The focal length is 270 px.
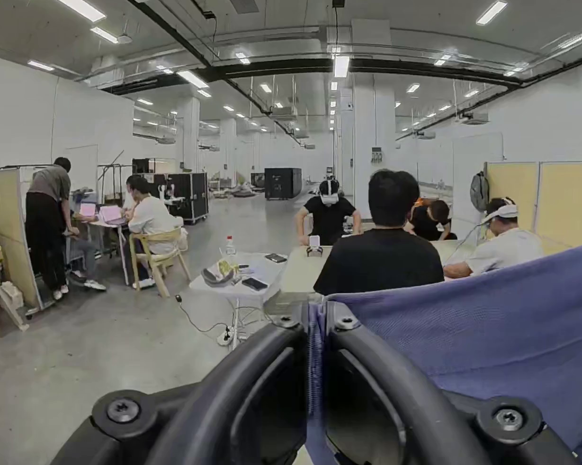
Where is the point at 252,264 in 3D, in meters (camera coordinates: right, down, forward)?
(-0.240, 0.199, 1.665)

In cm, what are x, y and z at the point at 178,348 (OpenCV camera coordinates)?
(-86.6, 91.0, 188.1)

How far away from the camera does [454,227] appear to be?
329.1cm

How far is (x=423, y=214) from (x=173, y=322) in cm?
286.3

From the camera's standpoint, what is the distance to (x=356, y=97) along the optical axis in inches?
223.41

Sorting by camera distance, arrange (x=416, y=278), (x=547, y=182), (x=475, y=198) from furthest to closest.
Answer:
1. (x=475, y=198)
2. (x=547, y=182)
3. (x=416, y=278)

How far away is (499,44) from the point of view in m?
4.790

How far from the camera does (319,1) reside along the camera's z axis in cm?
338.3

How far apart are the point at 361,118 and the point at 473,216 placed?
12.888ft

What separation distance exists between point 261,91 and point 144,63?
140.45 inches

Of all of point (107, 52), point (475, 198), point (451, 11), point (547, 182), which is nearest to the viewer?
point (547, 182)

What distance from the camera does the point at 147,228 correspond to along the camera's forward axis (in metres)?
2.586

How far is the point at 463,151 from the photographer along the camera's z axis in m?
2.999

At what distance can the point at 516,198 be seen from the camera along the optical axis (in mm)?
2001

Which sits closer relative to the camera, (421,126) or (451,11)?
(451,11)

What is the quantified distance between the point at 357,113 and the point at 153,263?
17.566ft

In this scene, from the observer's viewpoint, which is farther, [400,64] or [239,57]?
[239,57]

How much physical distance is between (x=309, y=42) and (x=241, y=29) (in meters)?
2.036

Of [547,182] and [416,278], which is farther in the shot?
[547,182]

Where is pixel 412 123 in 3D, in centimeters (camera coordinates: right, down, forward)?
(364.1, -320.6, 703.1)

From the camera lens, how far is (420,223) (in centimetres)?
292.7

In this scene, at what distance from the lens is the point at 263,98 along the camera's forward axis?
721.4 centimetres

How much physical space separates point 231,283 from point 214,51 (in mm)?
6031
